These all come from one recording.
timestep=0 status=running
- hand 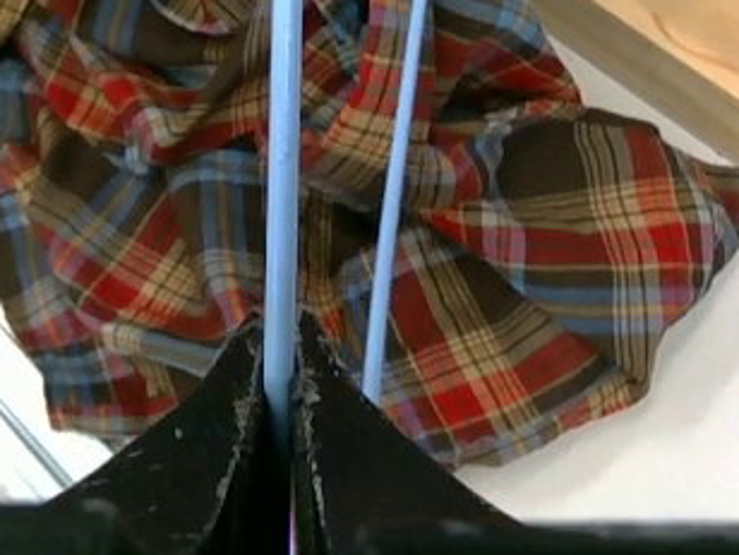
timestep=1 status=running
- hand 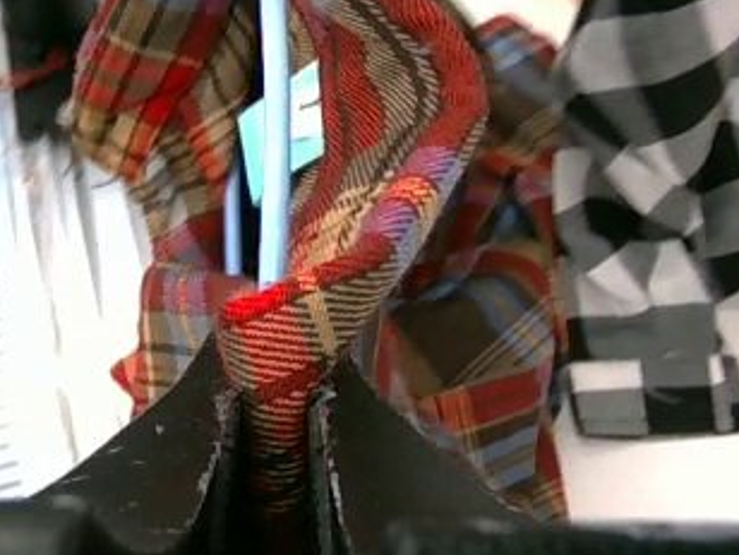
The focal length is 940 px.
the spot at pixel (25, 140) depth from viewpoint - 0.60 meters
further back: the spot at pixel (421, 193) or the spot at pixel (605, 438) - the spot at pixel (605, 438)
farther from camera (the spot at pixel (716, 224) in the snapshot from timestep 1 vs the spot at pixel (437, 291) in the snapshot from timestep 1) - the spot at pixel (716, 224) in the snapshot from timestep 1
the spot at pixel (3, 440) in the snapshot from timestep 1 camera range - 0.50 meters
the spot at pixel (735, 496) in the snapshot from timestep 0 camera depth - 0.49 meters
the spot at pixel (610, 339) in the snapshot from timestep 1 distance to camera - 0.55 meters
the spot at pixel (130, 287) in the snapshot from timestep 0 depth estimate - 0.49 meters
